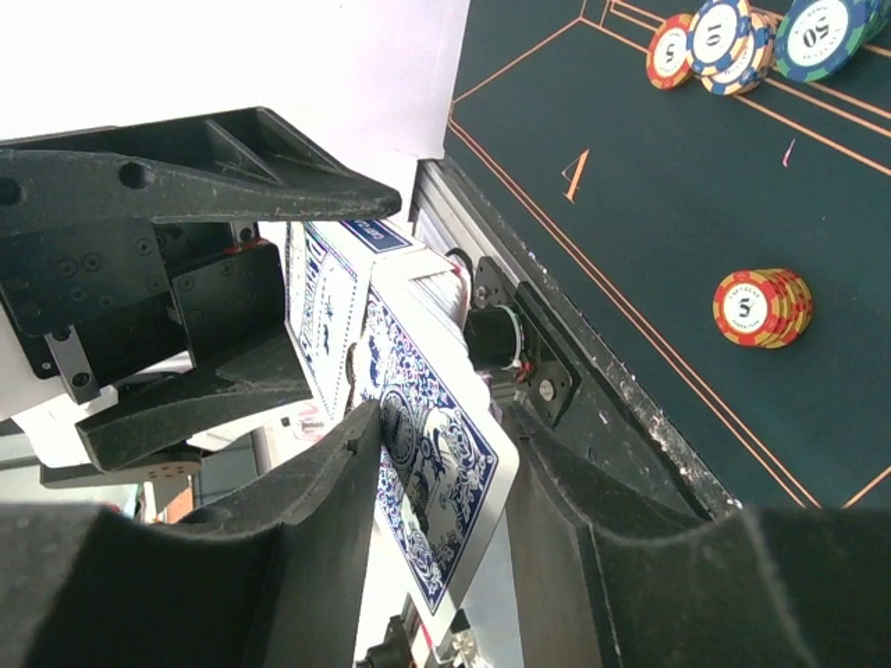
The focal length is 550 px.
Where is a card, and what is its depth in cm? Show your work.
Location: (447, 458)
Opposite edges: (411, 297), (466, 593)
Size in pixels = sqrt((466 - 411)^2 + (593 - 297)^2) = 301 px
Actual size: about 6.8 cm
Distance from the camera = focal length * actual size / size in pixels = 550 * 6.8 / 301 = 12.4 cm
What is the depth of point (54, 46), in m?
0.515
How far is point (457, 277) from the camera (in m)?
0.144
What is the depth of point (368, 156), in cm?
69.9
